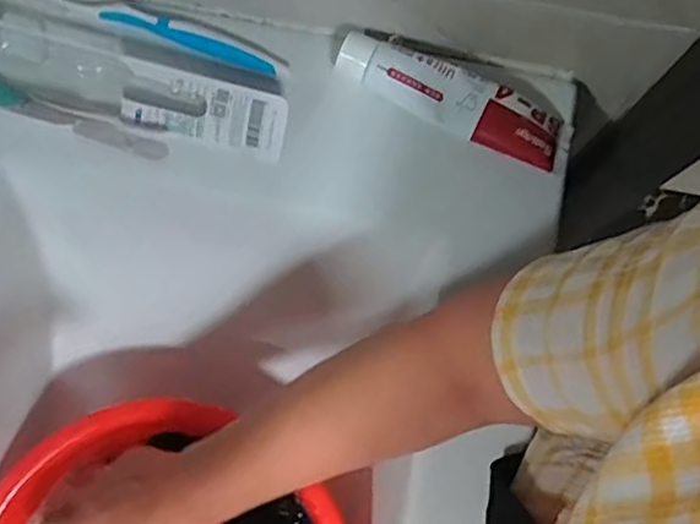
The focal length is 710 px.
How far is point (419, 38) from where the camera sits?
0.480 metres

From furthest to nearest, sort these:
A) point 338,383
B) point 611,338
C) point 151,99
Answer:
point 151,99 > point 338,383 > point 611,338

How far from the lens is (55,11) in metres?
0.480

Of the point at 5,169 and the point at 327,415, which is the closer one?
the point at 327,415

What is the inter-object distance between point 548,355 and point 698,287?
0.075 m

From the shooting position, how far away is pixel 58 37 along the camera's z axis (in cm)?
47.6

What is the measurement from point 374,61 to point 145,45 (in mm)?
153

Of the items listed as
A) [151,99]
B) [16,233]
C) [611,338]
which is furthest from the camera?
[16,233]

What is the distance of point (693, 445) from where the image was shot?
190 millimetres

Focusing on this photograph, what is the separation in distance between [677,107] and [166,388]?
1.547 ft

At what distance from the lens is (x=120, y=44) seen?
18.53 inches

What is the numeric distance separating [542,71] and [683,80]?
0.089 metres

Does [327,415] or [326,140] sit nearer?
[327,415]

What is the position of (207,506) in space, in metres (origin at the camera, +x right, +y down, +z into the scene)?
(-0.085, 0.146, 0.420)

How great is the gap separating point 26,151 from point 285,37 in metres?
0.189

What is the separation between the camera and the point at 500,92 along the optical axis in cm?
45.7

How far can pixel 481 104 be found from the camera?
45.7 cm

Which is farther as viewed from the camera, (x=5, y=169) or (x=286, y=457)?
(x=5, y=169)

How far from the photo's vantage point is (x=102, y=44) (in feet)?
1.550

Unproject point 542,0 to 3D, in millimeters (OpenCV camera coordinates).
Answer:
(115, -156, 420)

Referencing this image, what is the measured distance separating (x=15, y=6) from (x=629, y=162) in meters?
0.464

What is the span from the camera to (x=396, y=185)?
0.474 m

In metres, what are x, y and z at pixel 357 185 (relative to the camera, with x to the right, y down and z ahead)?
(0.005, -0.052, 0.474)
